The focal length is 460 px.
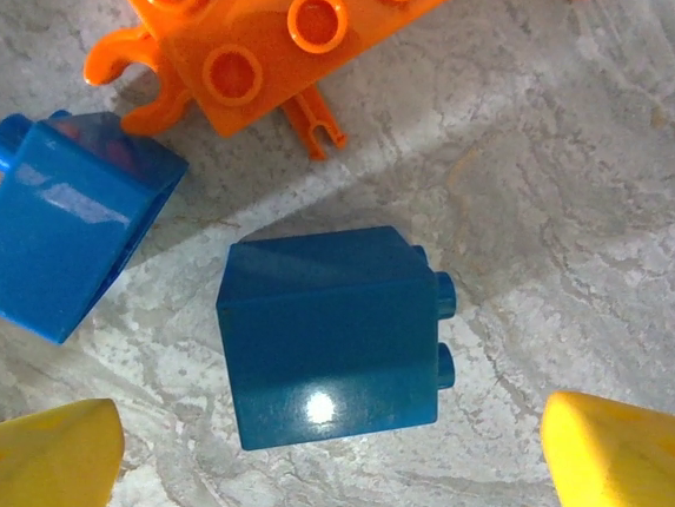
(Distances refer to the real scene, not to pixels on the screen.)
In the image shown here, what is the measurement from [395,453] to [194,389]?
0.060 meters

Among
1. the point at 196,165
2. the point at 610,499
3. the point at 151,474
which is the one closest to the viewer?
the point at 610,499

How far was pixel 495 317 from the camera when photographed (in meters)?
0.122

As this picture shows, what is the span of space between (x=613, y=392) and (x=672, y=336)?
0.023 metres

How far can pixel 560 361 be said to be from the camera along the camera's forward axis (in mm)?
130

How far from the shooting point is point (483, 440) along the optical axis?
0.445 feet

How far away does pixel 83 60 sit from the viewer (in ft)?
0.290

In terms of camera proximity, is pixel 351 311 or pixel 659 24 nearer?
pixel 351 311

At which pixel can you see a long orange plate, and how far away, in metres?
(303,20), 0.072 metres

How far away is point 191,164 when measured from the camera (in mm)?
98

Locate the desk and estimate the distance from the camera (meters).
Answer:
[562,197], 0.113 meters

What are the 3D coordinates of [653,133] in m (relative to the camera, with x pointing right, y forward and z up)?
(0.076, 0.110, 0.029)

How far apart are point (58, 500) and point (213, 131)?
0.072 meters

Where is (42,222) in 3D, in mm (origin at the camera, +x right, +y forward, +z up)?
(-44, 68, 5)

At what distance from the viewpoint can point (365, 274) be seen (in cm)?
8.3

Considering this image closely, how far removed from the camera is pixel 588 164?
11.1cm

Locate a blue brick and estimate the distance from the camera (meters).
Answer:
(332, 333), 0.080 meters

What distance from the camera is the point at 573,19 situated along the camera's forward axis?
9.9cm

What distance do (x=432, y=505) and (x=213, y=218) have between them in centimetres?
10.9

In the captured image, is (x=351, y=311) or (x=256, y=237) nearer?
(x=351, y=311)
